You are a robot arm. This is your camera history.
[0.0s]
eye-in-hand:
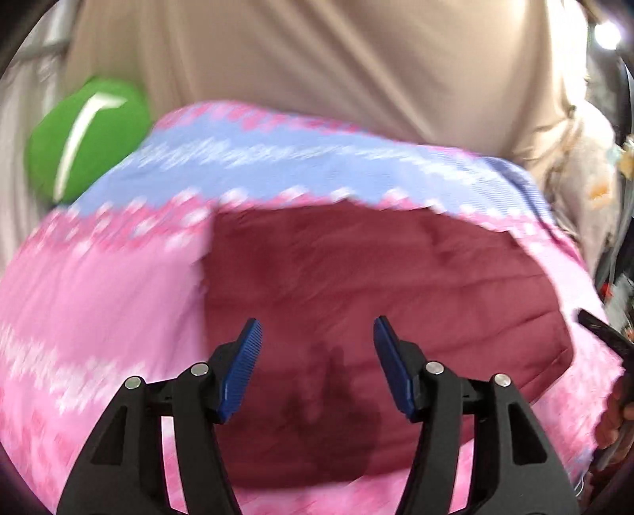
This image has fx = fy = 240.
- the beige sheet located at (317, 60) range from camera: 40.3 centimeters
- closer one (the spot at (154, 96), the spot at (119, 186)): the spot at (119, 186)
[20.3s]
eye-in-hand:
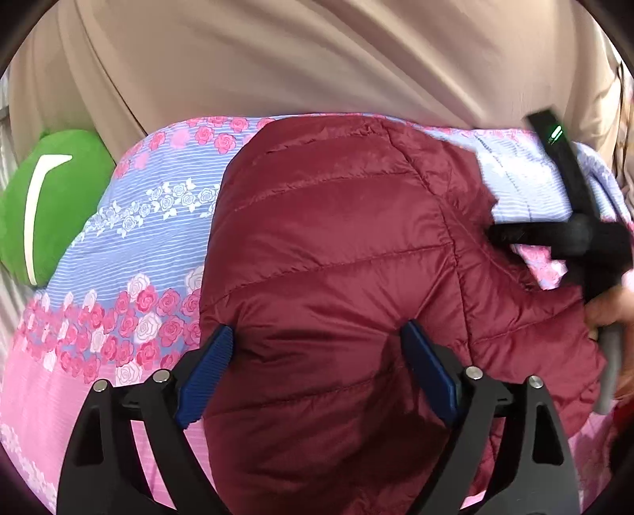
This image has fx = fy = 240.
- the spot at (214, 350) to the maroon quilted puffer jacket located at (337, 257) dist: 7.3 centimeters
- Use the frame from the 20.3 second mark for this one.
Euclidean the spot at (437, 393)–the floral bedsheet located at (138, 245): 33.7 centimeters
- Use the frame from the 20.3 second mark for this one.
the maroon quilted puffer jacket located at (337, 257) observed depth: 12.3 centimeters
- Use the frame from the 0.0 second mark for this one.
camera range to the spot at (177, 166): 40.4 centimeters
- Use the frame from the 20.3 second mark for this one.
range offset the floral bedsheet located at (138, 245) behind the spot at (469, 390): 19.2 centimeters
